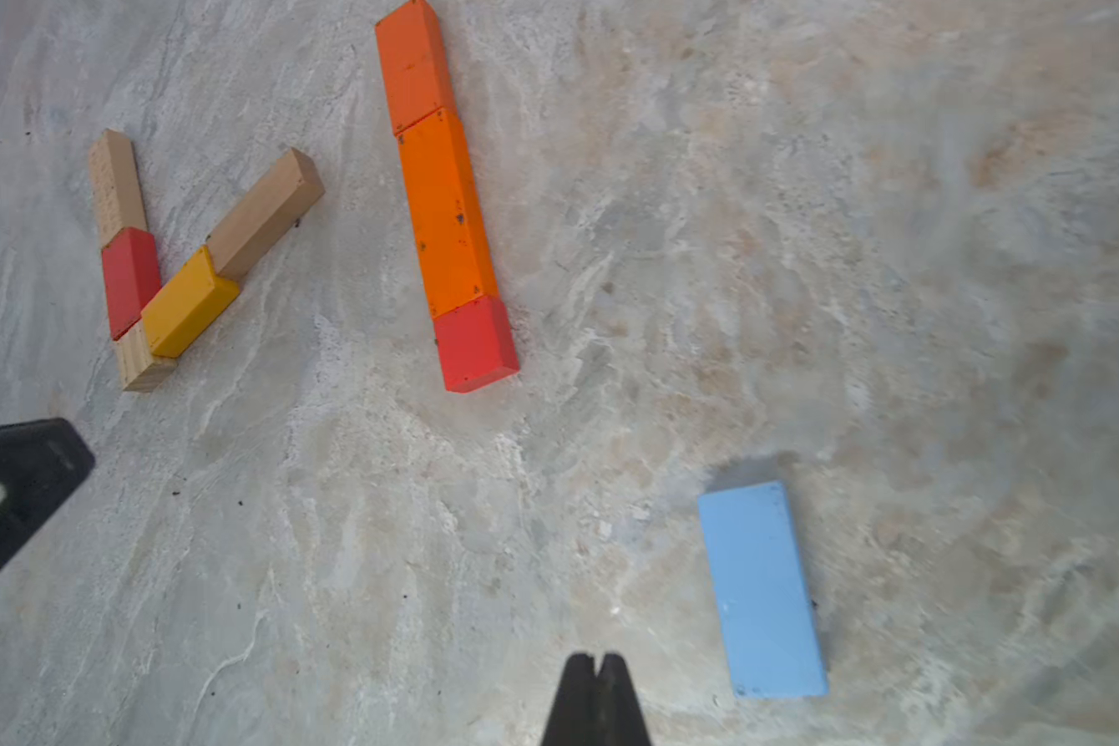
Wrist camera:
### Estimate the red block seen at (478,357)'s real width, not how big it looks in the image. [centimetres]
3.3 centimetres.

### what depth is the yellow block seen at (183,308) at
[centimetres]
31.2 centimetres.

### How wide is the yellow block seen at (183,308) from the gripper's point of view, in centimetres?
3.3 centimetres.

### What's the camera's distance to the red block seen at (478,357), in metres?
0.233 metres.

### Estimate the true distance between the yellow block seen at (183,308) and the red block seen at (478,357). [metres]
0.199 metres.

